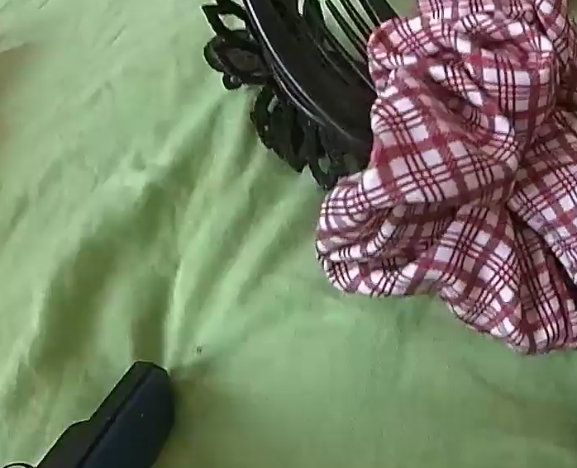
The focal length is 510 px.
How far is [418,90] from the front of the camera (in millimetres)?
79

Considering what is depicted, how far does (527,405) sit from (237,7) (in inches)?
4.60

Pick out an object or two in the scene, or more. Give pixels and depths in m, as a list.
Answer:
- green bedsheet (64,182): 0.147 m
- red-and-white plaid scrunchie (478,165): 0.076 m

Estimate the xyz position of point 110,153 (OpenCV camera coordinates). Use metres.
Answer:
(-0.056, -0.024, 0.150)

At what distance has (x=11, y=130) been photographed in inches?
6.68

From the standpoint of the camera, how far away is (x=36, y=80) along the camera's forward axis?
18.5 centimetres

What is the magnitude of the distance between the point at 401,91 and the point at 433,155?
1.2 centimetres

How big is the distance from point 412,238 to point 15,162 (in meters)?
0.141

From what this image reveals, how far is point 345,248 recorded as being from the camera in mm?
91

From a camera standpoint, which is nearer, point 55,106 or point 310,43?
point 310,43

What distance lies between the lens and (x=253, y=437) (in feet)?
0.311

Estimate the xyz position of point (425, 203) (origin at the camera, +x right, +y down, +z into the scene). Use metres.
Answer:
(0.021, -0.005, 0.076)

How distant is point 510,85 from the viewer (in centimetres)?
7.9

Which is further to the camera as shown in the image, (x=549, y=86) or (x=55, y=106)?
(x=55, y=106)

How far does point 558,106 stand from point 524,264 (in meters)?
0.033

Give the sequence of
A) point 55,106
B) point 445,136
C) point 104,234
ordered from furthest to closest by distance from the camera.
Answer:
1. point 55,106
2. point 104,234
3. point 445,136

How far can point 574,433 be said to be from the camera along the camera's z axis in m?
0.082

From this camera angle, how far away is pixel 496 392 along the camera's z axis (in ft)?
0.299
